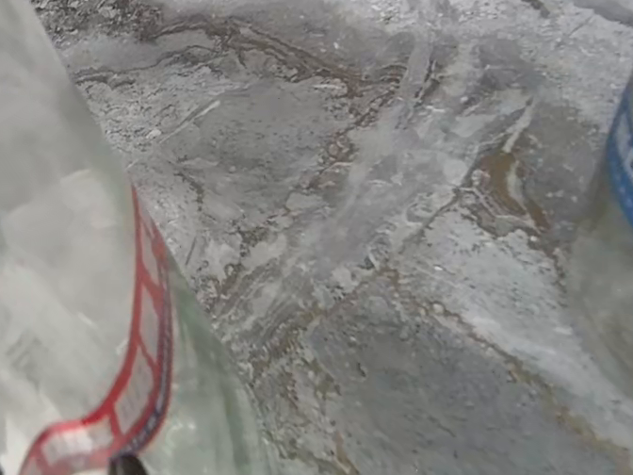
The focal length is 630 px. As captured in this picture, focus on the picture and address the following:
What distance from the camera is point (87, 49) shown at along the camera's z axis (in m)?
0.296

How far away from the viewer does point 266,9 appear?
0.293m

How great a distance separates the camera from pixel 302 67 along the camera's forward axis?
0.908 ft

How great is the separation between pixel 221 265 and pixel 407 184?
69 mm

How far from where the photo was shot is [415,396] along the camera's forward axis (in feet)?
0.723

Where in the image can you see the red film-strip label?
(150, 329)

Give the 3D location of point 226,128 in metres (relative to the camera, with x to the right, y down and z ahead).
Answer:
(-0.036, -0.041, 0.267)

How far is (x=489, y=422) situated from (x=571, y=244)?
59 millimetres

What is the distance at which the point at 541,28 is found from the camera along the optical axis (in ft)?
0.898

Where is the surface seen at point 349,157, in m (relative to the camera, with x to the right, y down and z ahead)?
(0.010, -0.028, 0.257)

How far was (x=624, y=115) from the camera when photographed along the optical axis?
15.9cm

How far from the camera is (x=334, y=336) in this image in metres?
0.229

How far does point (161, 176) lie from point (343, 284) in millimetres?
81

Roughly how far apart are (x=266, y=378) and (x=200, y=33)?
0.493 feet

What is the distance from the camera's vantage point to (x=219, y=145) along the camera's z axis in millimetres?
264
